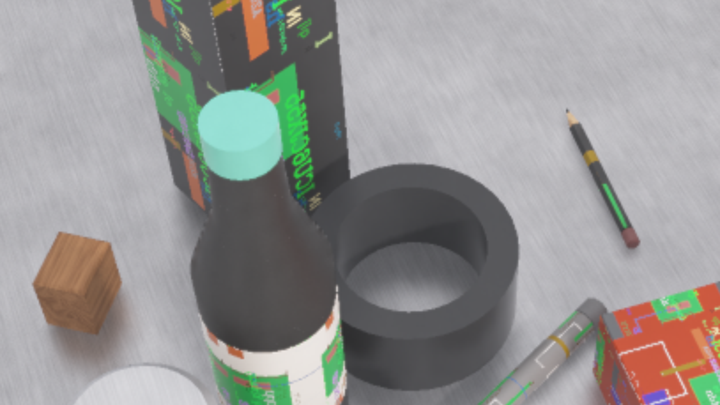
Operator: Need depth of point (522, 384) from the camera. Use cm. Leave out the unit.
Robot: 77.1
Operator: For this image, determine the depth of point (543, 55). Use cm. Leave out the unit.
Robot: 92.1
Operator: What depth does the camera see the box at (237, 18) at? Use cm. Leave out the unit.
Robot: 70.7
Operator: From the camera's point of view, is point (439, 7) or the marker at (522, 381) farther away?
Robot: point (439, 7)
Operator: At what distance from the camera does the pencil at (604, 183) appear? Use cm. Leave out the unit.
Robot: 85.3
